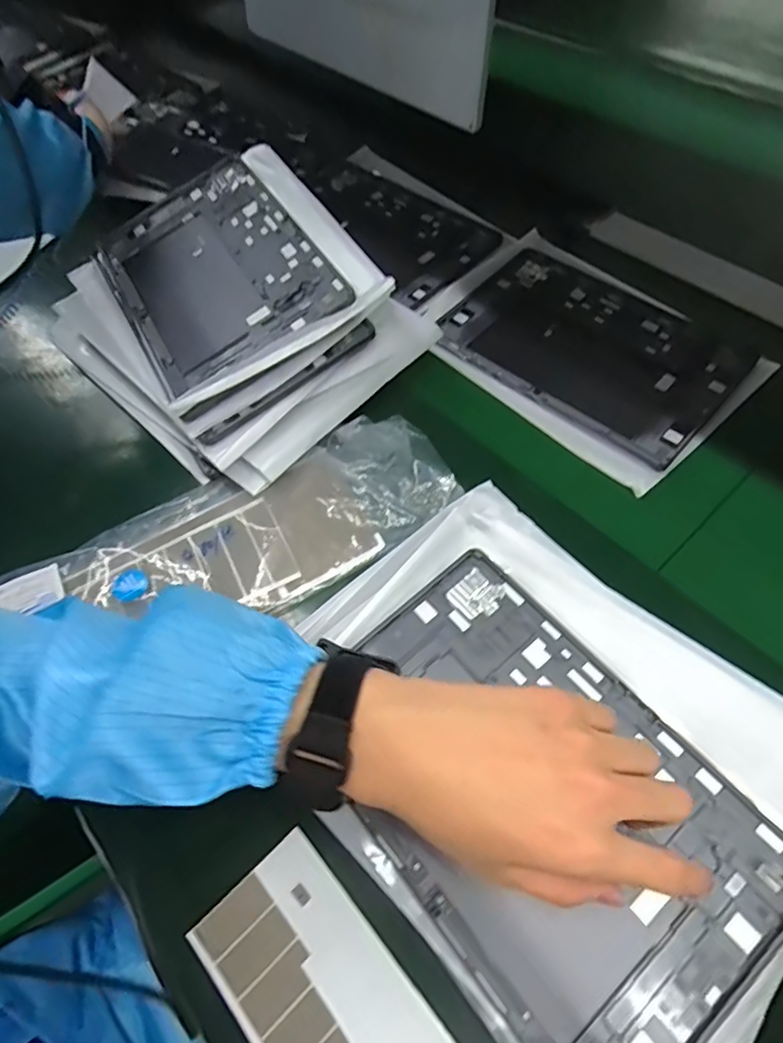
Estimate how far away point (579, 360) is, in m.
0.527
